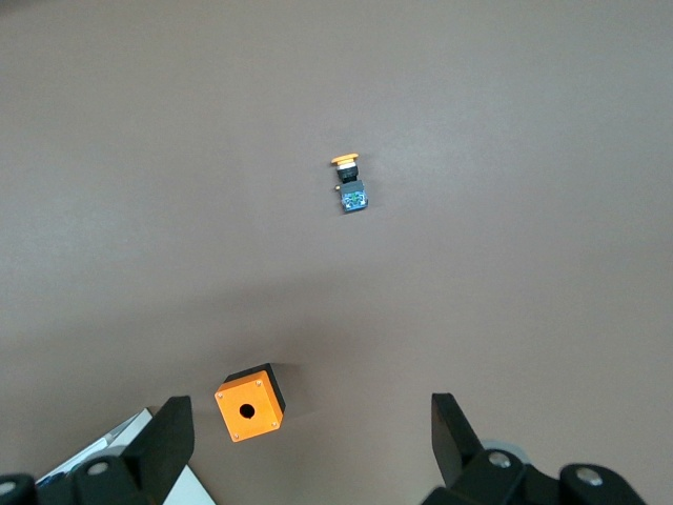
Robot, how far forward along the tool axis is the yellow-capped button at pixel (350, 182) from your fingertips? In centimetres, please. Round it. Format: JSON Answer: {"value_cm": 42}
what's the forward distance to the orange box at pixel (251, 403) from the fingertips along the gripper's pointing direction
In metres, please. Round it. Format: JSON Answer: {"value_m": 0.38}
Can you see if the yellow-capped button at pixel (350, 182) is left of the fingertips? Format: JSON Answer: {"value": false}
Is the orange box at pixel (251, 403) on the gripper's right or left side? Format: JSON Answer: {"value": "left"}
